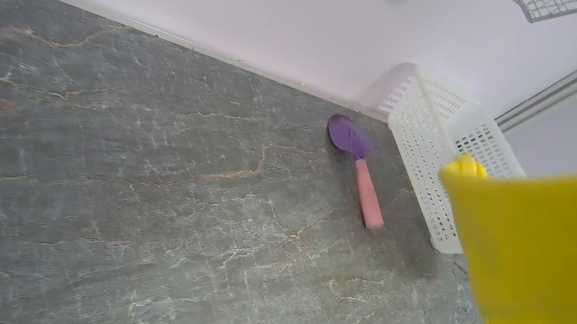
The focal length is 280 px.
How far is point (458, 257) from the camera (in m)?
0.507
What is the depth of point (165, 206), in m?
0.283
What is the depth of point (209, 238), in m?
0.292
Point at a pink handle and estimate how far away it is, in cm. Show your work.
Location: (373, 220)
Edge pixels: (361, 159), (375, 228)
Apparent size = √((375 − 361)² + (228 − 159)²) = 70 px
Actual size ≈ 10.1 cm
Depth = focal length × actual size / apparent size = 280 × 10.1 / 70 = 40.4 cm
